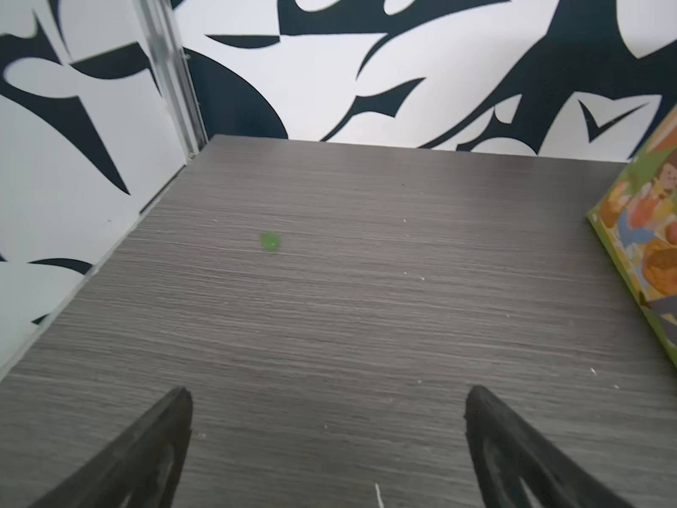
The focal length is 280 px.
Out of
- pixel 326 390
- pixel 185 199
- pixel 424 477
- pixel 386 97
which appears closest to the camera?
pixel 424 477

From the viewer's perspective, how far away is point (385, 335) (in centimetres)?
21.2

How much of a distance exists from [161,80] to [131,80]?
51 millimetres

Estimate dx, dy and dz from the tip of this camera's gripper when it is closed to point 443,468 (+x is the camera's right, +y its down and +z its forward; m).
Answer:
(0.061, 0.061, 0.064)

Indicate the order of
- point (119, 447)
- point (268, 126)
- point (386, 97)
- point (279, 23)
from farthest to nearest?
point (268, 126) > point (386, 97) > point (279, 23) > point (119, 447)

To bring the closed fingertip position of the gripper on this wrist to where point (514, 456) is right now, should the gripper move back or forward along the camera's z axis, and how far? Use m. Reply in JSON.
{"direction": "back", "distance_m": 0.024}

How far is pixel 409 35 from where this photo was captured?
35.7 cm

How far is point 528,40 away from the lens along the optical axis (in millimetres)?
352

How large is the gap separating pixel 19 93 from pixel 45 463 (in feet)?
0.893

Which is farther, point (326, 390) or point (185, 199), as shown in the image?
point (185, 199)

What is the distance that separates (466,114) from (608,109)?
0.182m

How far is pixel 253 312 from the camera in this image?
0.729 feet

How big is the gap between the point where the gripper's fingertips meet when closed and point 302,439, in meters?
0.088

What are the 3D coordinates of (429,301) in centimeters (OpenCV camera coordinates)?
(7.3, 3.5, 23.5)

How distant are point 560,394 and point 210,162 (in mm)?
413

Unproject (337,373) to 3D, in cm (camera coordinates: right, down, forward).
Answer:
(-0.1, 7.4, 19.3)

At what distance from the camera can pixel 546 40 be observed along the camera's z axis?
0.351 m

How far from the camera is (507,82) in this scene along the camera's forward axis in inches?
15.04

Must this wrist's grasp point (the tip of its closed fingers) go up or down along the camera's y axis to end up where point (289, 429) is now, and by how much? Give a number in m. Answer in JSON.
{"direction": "down", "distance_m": 0.049}

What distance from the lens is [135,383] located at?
183mm

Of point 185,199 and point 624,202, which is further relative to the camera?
point 185,199

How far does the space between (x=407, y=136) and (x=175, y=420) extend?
0.442m

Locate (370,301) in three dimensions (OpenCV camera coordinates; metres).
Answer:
(0.026, 0.035, 0.233)

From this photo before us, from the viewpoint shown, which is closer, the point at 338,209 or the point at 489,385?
the point at 489,385

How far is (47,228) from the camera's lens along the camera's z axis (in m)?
0.262

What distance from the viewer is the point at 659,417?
7.19 inches

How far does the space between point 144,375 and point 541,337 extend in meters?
0.279
